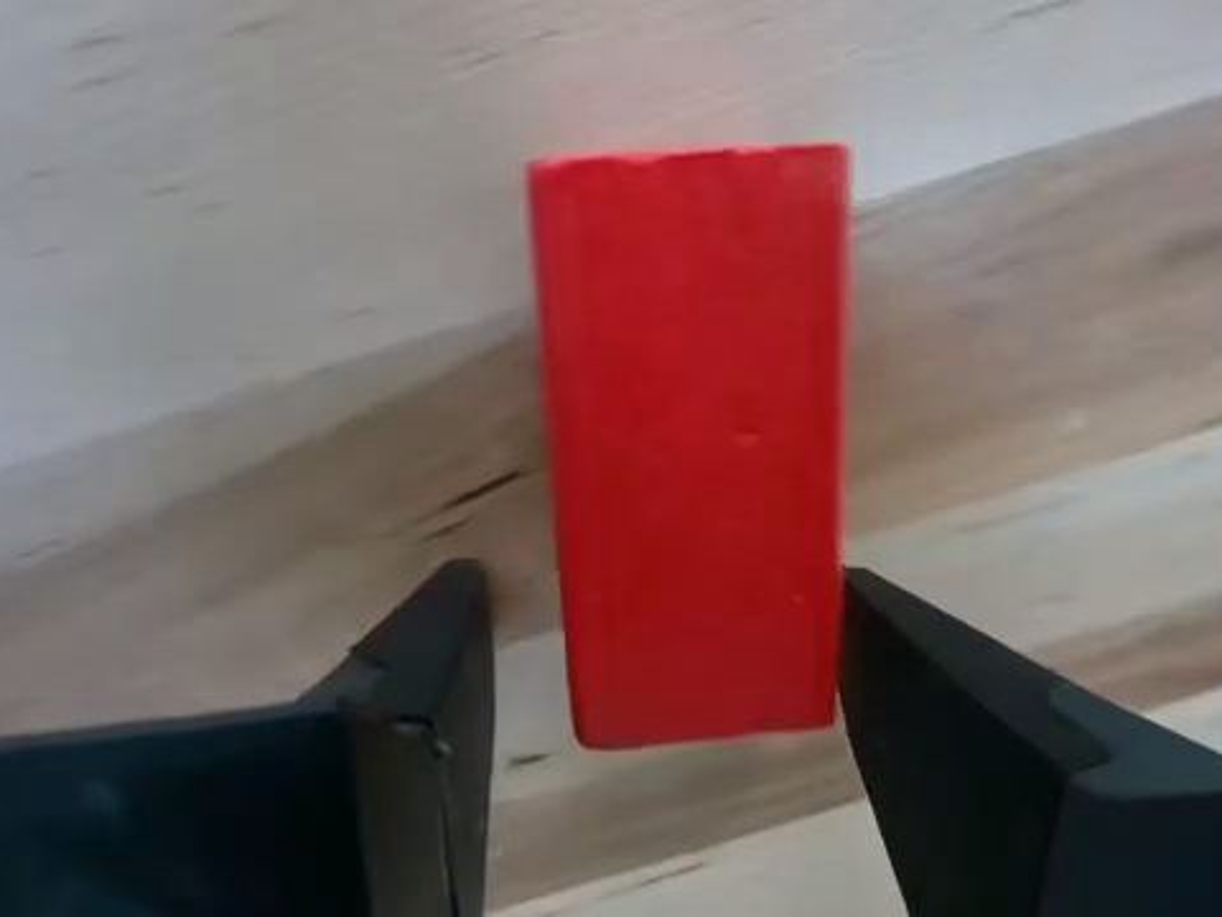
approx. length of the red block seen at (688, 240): 0.061 m.
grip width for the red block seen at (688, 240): 0.029 m.
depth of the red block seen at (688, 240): 0.077 m.
